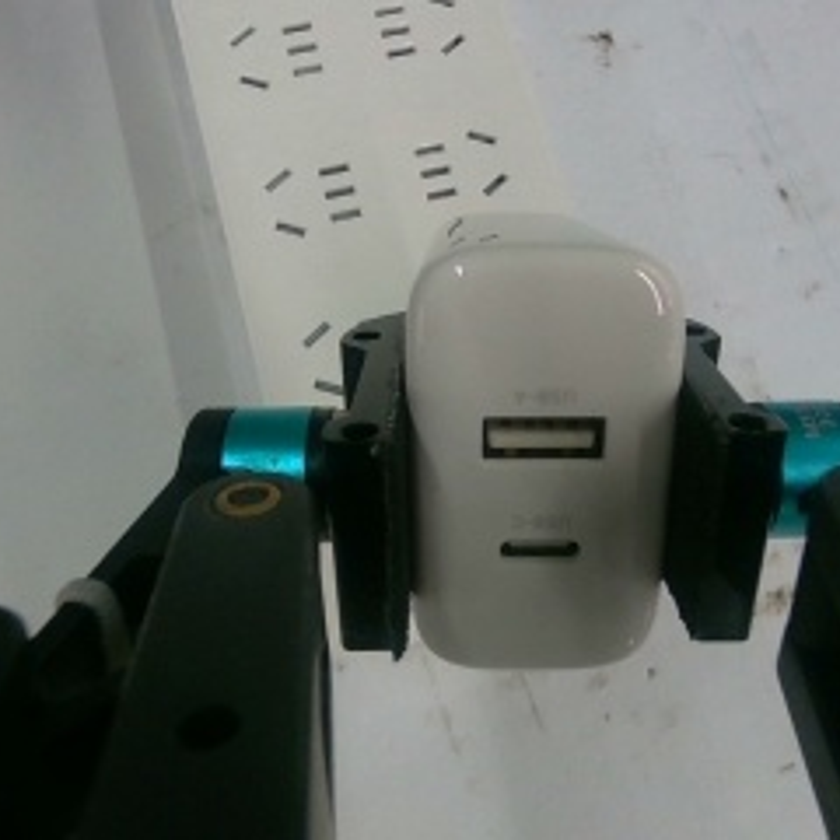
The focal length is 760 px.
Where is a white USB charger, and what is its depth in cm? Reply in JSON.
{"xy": [544, 467], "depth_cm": 9.4}
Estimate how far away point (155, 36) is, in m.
0.230
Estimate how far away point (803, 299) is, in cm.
23.3
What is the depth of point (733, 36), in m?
0.249
